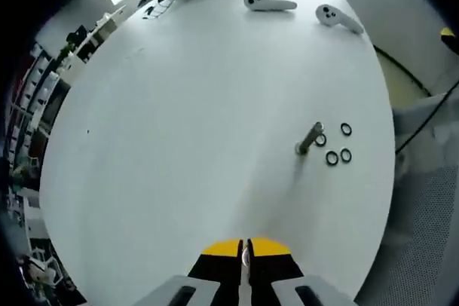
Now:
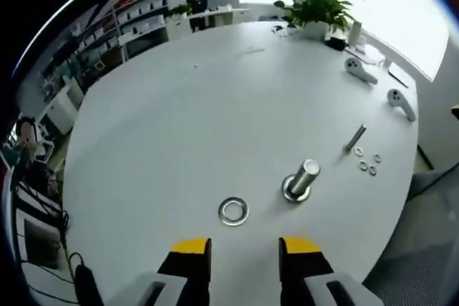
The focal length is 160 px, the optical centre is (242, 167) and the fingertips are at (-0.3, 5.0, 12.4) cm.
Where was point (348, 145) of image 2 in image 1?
[303, 145]
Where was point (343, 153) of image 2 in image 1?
[300, 157]
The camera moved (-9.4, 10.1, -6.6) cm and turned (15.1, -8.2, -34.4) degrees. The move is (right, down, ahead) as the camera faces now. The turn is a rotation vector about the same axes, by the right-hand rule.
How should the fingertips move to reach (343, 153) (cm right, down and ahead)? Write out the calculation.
In image 1: (300, 157)
Lens distortion: large, but it mostly cancels out here
Corrected for the turn = (300, 157) rotated by (-15.1, 8.2, 34.4) degrees = (312, 244)
Shift in y = 244 - 153 = 91 px
Pixels from centre = 244 - 167 = 77 px
Depth = (focal length · move down - pixels from centre · move ahead) / shift = (160 · 10.1 - 77 · (-6.6)) / 91 = (1616 - (-508.2)) / 91 = 2124.2 / 91 = 23.3 cm
Right of the camera ≈ 17.1 cm
Down from the camera ≈ -2.5 cm
From the fingertips = (right, down, depth) - fingertips = (17.1, -2.5, 23.3) - (-0.3, 5.0, 12.4) = (17.4, -7.5, 10.9) cm
Would closing now pinch that exact spot? no
